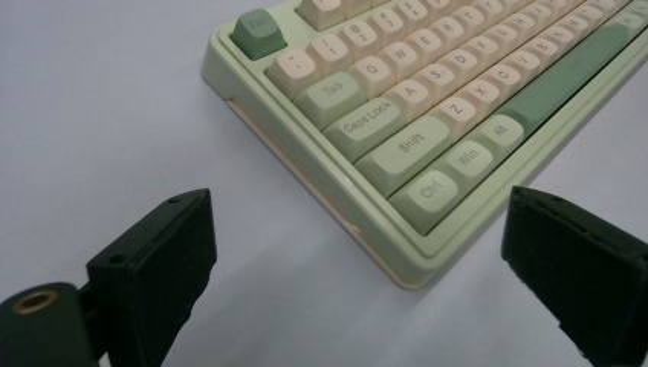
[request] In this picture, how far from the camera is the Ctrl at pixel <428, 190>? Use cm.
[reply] 12.0 cm or so.
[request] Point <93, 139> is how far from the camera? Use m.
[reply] Approximately 0.151 m.
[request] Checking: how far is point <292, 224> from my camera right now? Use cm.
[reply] Close to 13.9 cm.
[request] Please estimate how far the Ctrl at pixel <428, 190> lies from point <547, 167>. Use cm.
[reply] ~9.0 cm
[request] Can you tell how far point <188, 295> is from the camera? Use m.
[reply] 0.077 m or so.
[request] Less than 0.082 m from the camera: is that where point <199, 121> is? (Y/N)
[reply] N
